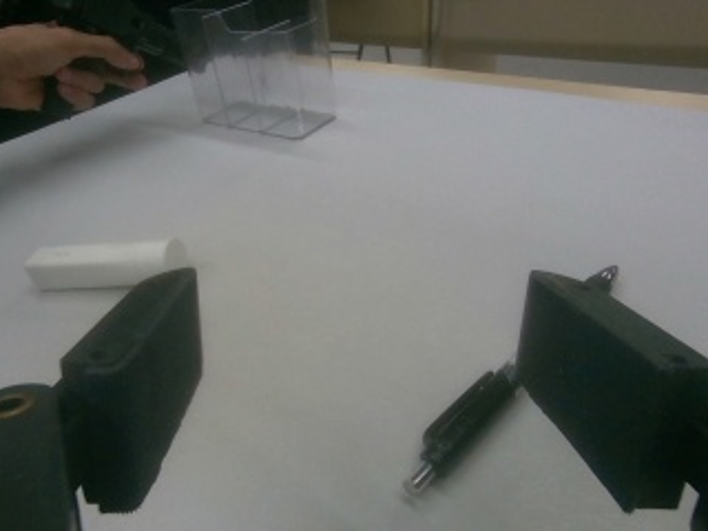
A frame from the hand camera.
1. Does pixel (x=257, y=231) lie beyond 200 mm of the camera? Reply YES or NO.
YES
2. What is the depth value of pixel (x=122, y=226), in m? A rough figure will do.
0.32 m
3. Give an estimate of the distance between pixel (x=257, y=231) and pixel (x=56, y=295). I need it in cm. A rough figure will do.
12 cm
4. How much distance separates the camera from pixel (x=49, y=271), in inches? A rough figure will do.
10 in
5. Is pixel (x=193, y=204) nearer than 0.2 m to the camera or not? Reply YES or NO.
NO
